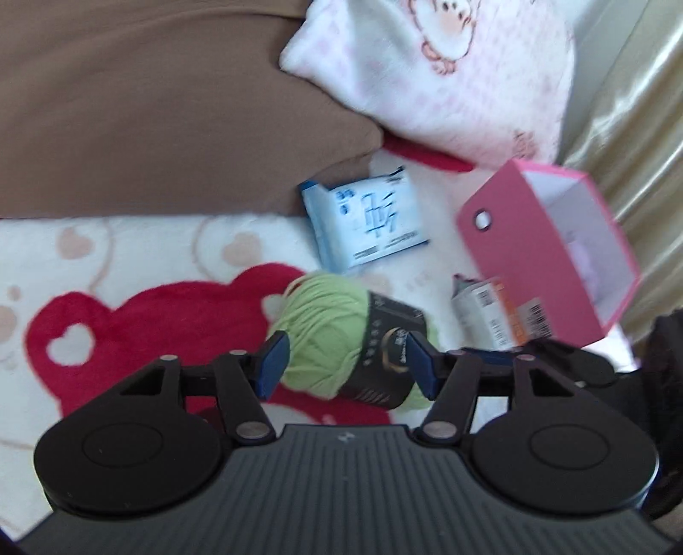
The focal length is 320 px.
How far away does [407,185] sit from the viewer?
30.7 cm

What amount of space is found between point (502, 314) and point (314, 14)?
0.316 m

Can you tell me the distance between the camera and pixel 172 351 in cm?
18.4

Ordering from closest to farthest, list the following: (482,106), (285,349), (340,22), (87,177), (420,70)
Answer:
1. (285,349)
2. (87,177)
3. (340,22)
4. (420,70)
5. (482,106)

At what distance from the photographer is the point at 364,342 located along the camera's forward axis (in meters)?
0.178

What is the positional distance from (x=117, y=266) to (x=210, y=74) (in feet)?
0.497

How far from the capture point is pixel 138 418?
2.15 inches

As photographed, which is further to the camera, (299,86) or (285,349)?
(299,86)

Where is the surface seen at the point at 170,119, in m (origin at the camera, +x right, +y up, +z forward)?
(-0.118, 0.098, 0.177)

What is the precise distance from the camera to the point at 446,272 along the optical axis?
321mm

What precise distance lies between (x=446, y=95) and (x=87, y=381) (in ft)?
1.235

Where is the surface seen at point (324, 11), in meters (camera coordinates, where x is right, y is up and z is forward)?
(-0.016, 0.197, 0.192)

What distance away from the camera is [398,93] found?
0.794 ft

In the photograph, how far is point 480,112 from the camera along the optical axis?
0.342 metres

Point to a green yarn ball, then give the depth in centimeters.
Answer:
[324, 333], 17.4 centimeters

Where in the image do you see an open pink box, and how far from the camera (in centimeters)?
(533, 255), 27.8 centimeters

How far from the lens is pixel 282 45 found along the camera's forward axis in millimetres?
194

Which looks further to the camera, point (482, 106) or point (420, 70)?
point (482, 106)

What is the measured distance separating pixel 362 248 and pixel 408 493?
0.760 feet
